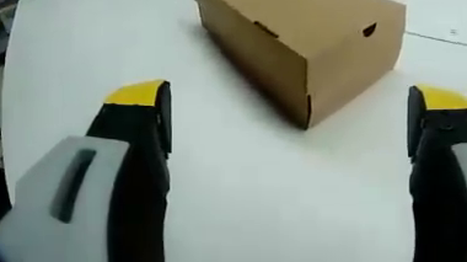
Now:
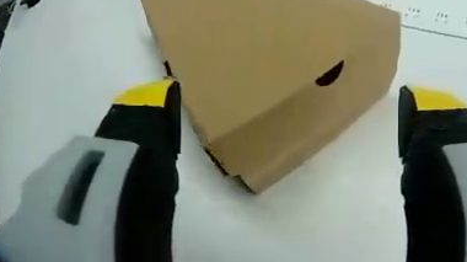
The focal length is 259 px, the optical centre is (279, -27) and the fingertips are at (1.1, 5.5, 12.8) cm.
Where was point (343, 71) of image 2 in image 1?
[373, 32]
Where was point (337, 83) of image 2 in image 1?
[369, 39]
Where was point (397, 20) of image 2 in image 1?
[404, 11]
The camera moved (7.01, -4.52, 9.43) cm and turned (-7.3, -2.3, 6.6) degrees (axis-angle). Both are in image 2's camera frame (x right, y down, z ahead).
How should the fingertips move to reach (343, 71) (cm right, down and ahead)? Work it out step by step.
Same point in image 1: (373, 32)
Lens distortion: small
Corrected for the turn = (373, 32) rotated by (7.3, 2.3, -6.6) degrees = (387, -13)
Disparity in y = -13 − 71 = -84 px
Pixels from centre = -13 − (-27) = 14 px
Depth = (focal length × move down − pixels from centre × move ahead) / disparity = (259 × (-4.52) − 14 × 9.43) / (-84) = (-1170.68 − 132.02) / (-84) = -1302.7 / (-84) = 15.5 cm
Right of the camera ≈ 4.1 cm
Down from the camera ≈ 6.4 cm
From the fingertips = (right, down, depth) − fingertips = (4.1, 6.4, 15.5) − (1.1, 5.5, 12.8) = (3.0, 0.9, 2.7) cm
Between the fingers? no
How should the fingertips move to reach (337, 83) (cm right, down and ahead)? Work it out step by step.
Same point in image 1: (369, 39)
Lens distortion: large, but it mostly cancels out here
Corrected for the turn = (369, 39) rotated by (7.3, 2.3, -6.6) degrees = (384, -6)
Disparity in y = -6 − 83 = -89 px
Pixels from centre = -6 − (-27) = 21 px
Depth = (focal length × move down − pixels from centre × move ahead) / disparity = (259 × (-4.52) − 21 × 9.43) / (-89) = (-1170.68 − 198.03) / (-89) = -1368.71 / (-89) = 15.4 cm
Right of the camera ≈ 3.7 cm
Down from the camera ≈ 7.1 cm
From the fingertips = (right, down, depth) − fingertips = (3.7, 7.1, 15.4) − (1.1, 5.5, 12.8) = (2.6, 1.6, 2.6) cm
Between the fingers? no
